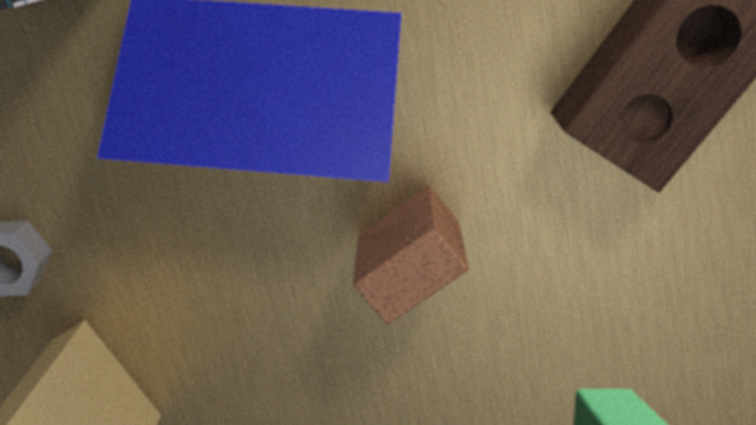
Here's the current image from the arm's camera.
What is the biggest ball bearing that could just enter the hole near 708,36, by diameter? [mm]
24

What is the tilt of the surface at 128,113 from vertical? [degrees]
49

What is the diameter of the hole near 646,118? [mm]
20

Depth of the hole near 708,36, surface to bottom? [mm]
20

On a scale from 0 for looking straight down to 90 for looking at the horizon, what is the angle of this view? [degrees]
20

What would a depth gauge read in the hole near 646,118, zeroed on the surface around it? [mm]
6

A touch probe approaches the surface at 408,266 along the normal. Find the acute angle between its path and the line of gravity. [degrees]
0

